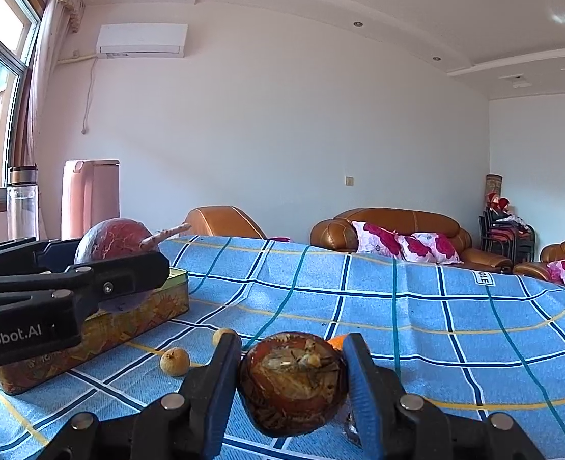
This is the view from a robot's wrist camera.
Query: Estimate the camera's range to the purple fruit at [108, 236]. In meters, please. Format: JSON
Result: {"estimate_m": 0.141}
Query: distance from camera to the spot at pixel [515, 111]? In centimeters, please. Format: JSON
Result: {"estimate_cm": 336.9}
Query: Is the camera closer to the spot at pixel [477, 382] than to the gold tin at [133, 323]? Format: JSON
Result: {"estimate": true}
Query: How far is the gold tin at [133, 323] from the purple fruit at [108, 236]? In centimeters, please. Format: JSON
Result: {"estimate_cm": 20.8}
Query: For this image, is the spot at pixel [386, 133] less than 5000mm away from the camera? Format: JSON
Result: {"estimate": true}
